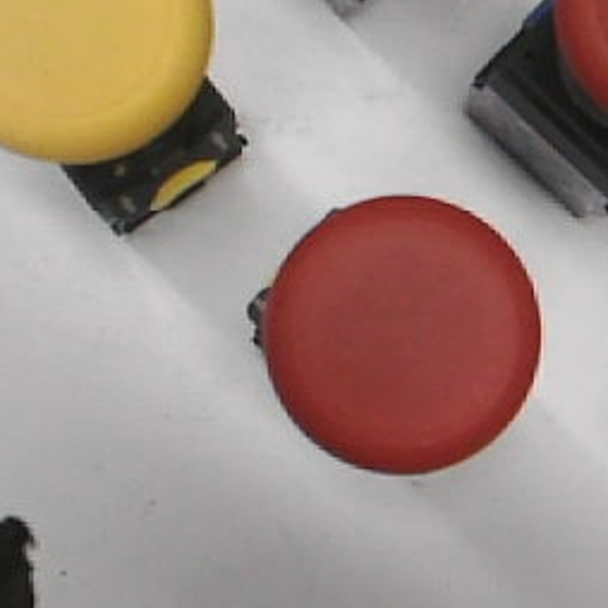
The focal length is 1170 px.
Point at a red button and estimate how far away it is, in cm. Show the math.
Pixel: (398, 312)
Edges: (305, 237), (498, 430)
Apparent size = sqrt((498 - 305)^2 + (430 - 237)^2) = 273 px
Actual size: about 3.7 cm
Depth = focal length * actual size / apparent size = 1170 * 3.7 / 273 = 15.9 cm
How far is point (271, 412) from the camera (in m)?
0.229
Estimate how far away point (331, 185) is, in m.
0.233
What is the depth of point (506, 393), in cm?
16.0
